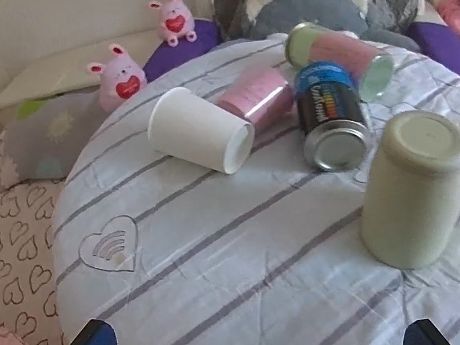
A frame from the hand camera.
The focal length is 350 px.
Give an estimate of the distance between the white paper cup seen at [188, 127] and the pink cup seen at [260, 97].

8.1 cm

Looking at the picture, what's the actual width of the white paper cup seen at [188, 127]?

5.9 cm

